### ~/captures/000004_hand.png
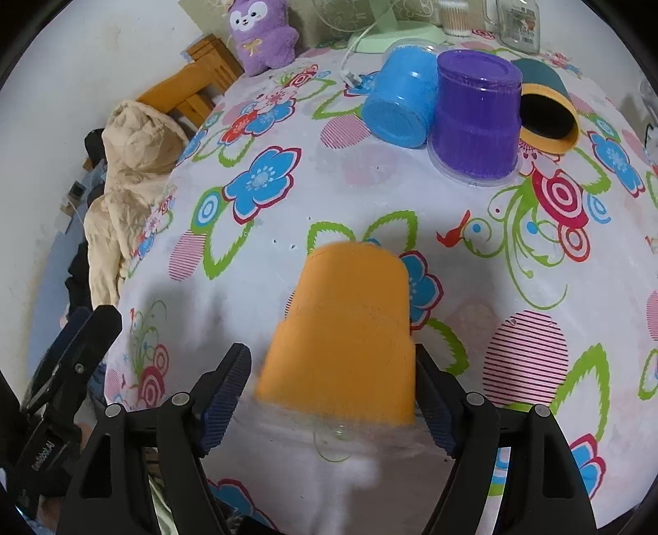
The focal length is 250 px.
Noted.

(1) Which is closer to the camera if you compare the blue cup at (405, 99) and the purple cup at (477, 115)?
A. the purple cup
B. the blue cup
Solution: A. the purple cup
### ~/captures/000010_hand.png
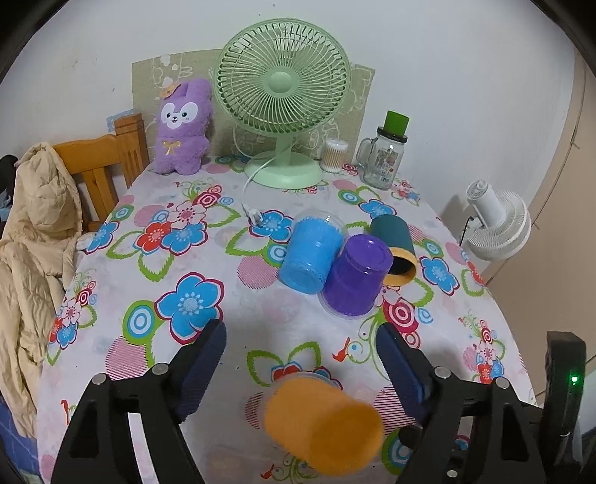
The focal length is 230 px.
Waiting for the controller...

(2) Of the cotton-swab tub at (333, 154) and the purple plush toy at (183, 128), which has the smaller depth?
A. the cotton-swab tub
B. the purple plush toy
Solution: B. the purple plush toy
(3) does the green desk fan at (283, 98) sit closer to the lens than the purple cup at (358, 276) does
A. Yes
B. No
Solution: B. No
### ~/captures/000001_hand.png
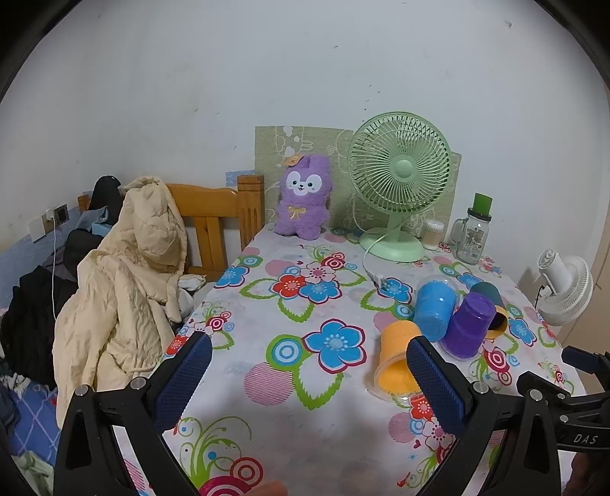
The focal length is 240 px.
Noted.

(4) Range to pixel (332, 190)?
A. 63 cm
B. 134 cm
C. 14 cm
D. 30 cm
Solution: A. 63 cm
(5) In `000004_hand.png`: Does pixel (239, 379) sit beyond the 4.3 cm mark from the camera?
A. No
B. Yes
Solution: B. Yes
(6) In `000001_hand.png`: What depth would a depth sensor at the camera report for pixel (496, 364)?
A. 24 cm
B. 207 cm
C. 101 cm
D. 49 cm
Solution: A. 24 cm
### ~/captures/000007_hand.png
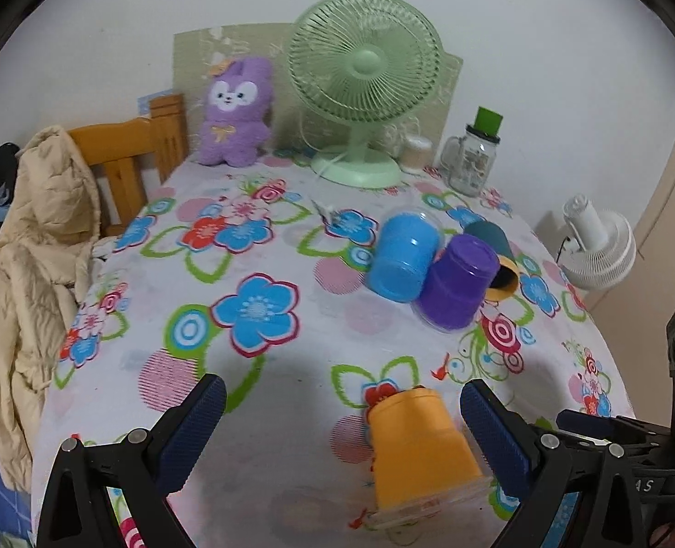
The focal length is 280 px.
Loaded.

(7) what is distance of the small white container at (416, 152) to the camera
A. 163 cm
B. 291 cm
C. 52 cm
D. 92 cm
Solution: C. 52 cm
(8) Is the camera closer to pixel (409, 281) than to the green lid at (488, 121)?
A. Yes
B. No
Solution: A. Yes
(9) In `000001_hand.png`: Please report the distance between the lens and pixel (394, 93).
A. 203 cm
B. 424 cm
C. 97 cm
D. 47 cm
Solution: D. 47 cm
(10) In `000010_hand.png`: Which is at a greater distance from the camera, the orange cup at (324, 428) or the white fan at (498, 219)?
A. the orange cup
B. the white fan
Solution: B. the white fan
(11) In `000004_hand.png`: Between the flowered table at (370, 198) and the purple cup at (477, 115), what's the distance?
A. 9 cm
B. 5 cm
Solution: A. 9 cm
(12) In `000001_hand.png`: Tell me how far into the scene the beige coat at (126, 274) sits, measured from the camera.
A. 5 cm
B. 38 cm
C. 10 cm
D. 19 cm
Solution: B. 38 cm
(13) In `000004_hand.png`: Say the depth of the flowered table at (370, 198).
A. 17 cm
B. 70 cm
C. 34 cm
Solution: A. 17 cm
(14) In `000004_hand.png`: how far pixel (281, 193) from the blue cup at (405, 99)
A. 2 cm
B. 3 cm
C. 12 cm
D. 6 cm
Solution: C. 12 cm
